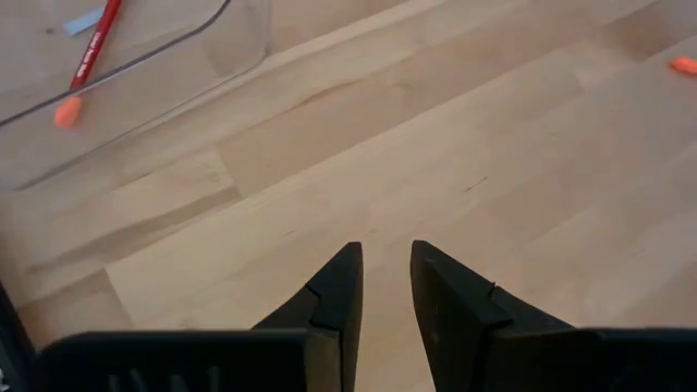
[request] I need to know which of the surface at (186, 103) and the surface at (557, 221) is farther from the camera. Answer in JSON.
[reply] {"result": "surface at (557, 221)"}
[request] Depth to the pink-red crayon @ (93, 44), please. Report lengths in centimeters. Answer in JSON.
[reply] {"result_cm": 25.5}
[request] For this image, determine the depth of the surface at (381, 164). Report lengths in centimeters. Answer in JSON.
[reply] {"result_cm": 28.9}
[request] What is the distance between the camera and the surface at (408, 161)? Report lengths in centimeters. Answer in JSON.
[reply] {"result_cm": 29.3}
